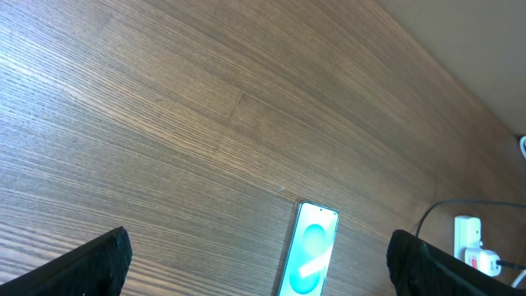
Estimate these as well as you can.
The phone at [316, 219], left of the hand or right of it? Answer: right
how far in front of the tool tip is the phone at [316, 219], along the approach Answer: 22.1 cm
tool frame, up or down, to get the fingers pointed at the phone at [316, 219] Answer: down
